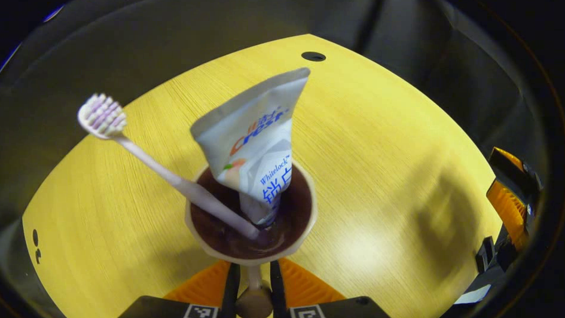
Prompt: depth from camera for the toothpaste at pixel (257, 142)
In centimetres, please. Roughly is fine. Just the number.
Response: 8

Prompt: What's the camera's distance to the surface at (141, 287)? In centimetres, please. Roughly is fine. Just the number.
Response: 14

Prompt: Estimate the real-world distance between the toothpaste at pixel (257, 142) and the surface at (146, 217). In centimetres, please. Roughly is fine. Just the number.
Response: 22

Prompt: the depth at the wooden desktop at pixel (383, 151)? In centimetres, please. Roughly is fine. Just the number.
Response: 26

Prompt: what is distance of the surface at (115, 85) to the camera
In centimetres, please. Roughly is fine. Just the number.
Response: 22

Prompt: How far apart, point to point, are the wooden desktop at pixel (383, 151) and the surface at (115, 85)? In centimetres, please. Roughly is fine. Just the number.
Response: 46

